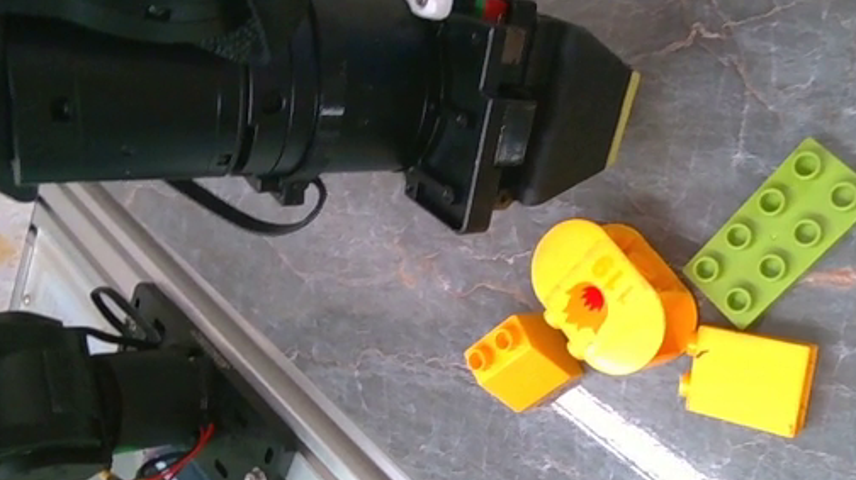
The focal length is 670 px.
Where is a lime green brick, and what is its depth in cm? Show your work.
Pixel: (814, 199)
Edge pixels: (712, 300), (845, 167)
Size in pixels = sqrt((845 - 712)**2 + (300 - 167)**2) = 188 px
Actual size ~ 6.2 cm
Depth = focal length * actual size / size in pixels = 670 * 6.2 / 188 = 22.1 cm
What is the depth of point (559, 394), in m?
0.290
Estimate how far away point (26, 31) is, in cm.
12.5
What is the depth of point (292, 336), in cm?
39.4
